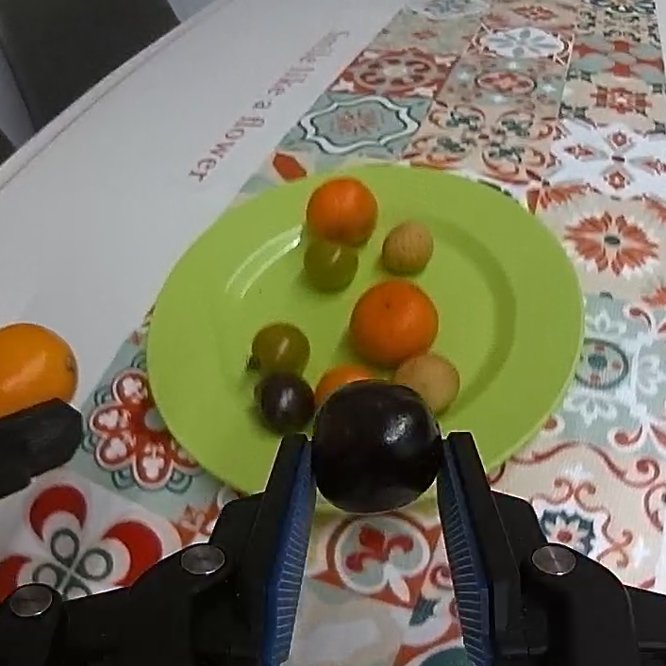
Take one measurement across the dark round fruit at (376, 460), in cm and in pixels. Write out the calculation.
Actual size ≈ 2.7 cm
Edge pixels: (376, 382), (376, 511)
Apparent size = 511 - 382 = 129 px
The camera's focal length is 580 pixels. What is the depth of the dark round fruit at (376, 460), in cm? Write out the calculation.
Distance = focal length × actual size / apparent size = 580 × 2.7 / 129 = 12.1 cm
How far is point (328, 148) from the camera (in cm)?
42.7
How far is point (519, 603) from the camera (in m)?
0.069
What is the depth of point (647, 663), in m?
0.061
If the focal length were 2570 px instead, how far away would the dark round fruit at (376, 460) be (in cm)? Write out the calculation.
Distance = focal length × actual size / apparent size = 2570 × 2.7 / 129 = 53.8 cm
